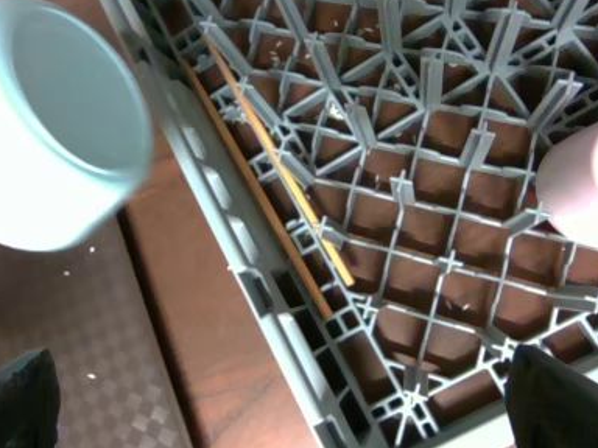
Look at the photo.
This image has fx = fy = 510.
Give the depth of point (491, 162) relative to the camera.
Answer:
About 0.364m from the camera.
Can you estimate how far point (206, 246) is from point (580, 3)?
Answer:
Roughly 0.314m in a straight line.
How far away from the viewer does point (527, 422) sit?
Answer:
Around 0.081m.
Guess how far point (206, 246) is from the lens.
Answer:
0.414m from the camera.
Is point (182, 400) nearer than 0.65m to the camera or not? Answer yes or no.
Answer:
Yes.
